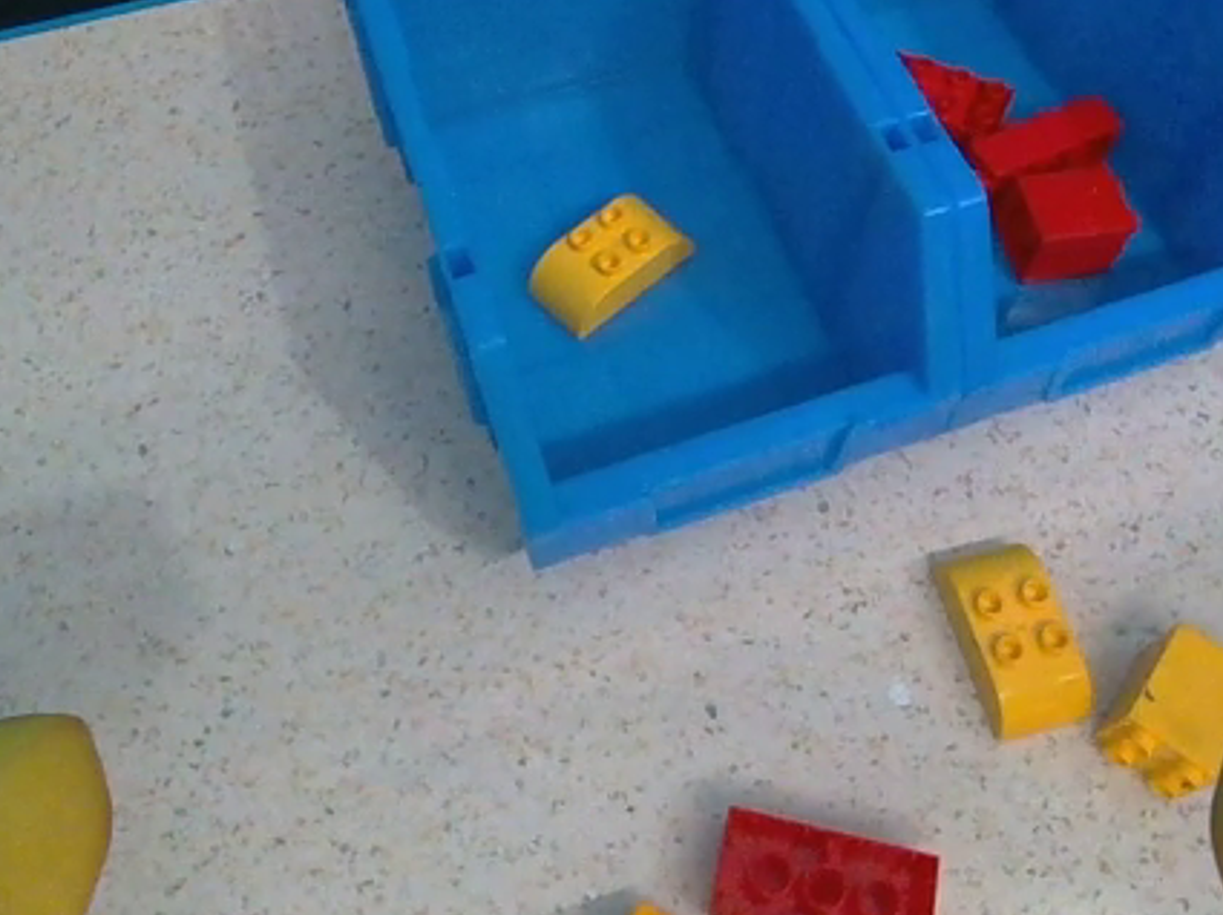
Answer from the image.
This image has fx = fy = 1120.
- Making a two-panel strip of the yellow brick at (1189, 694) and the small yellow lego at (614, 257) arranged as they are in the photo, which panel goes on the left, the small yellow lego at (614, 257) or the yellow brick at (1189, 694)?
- the small yellow lego
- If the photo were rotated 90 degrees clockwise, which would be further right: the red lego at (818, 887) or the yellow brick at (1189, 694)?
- the yellow brick
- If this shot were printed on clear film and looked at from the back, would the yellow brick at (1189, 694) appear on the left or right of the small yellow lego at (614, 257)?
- left
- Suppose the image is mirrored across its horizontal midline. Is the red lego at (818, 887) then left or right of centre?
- right
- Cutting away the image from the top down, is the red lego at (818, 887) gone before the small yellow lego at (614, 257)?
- no
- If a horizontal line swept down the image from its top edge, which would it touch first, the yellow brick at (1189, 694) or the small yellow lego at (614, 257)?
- the small yellow lego
